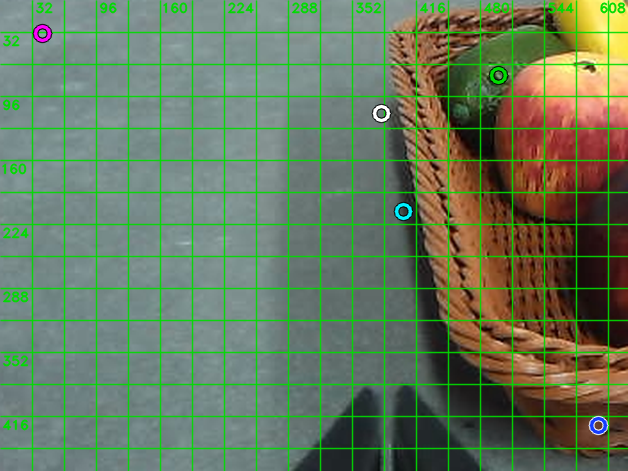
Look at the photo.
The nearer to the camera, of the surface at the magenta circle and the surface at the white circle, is the surface at the white circle.
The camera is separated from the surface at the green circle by 0.382 meters.
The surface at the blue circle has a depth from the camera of 0.233 meters.
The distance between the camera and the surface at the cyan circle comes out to 0.386 meters.
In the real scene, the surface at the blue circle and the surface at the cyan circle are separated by 0.171 meters, point to point.
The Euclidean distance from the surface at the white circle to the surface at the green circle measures 0.108 meters.
